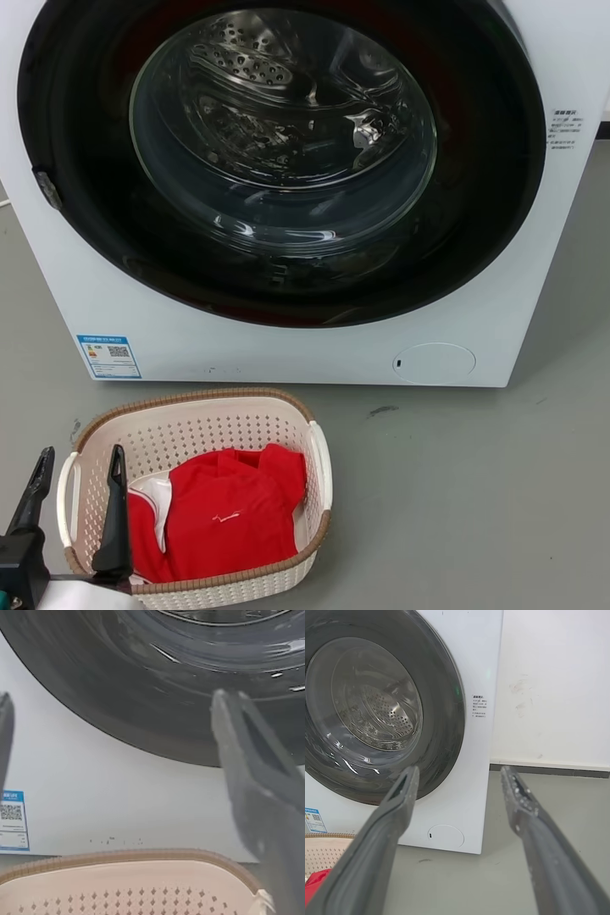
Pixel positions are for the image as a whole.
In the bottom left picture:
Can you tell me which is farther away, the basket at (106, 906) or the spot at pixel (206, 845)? The spot at pixel (206, 845) is further.
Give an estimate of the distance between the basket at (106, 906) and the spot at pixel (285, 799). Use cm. They're about 54.5 cm apart.
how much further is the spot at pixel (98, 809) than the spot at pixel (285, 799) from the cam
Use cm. About 57.9 cm.
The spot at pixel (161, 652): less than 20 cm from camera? no
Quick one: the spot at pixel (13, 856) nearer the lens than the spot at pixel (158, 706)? no
